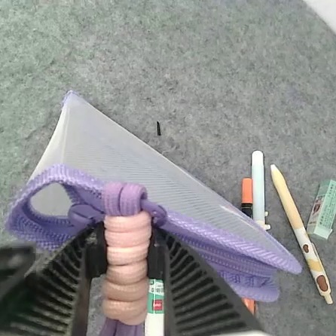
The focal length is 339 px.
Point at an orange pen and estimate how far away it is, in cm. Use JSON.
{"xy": [246, 194], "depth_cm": 33.2}
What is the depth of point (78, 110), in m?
0.323
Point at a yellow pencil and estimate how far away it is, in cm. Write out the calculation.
Position in the image: (299, 227)
Edge pixels: (272, 164), (331, 303)
Apparent size = sqrt((331 - 272)**2 + (303 - 164)**2) = 151 px
Actual size ~ 14.4 cm
Distance = focal length * actual size / apparent size = 339 * 14.4 / 151 = 32.3 cm
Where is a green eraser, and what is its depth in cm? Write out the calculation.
Position in the image: (325, 209)
Edge pixels: (316, 237), (332, 180)
Apparent size = sqrt((332 - 316)**2 + (237 - 180)**2) = 59 px
Actual size ~ 6.0 cm
Distance = focal length * actual size / apparent size = 339 * 6.0 / 59 = 34.5 cm
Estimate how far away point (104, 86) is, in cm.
33.3
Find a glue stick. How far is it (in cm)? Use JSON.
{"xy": [156, 302], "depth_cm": 30.5}
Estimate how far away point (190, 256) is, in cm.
11.5
